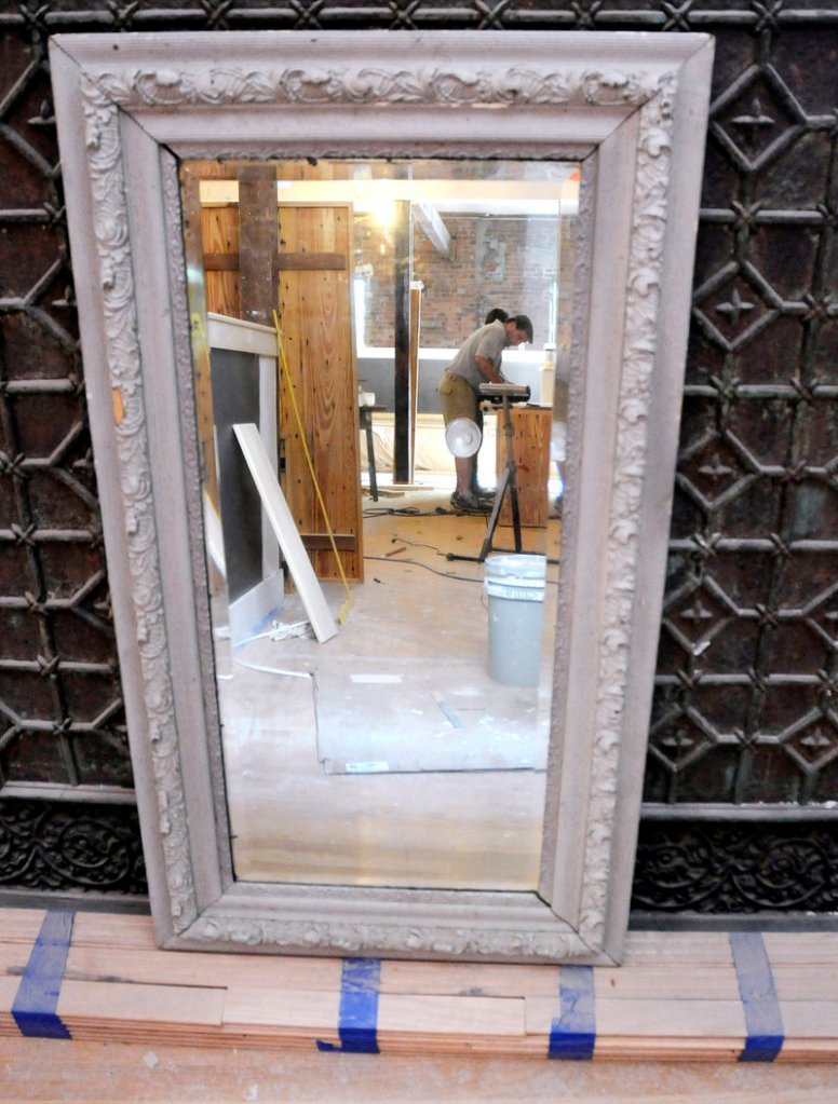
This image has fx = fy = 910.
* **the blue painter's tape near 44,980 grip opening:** 42 millimetres
